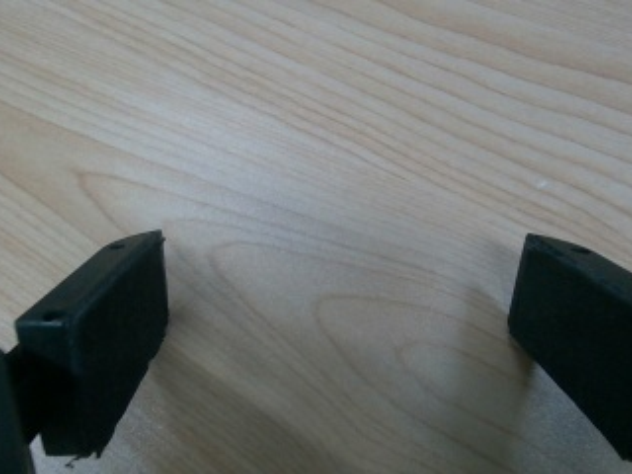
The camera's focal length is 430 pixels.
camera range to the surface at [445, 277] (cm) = 10.9
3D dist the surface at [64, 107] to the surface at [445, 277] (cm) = 12.4
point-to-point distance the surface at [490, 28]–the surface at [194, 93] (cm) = 10.7
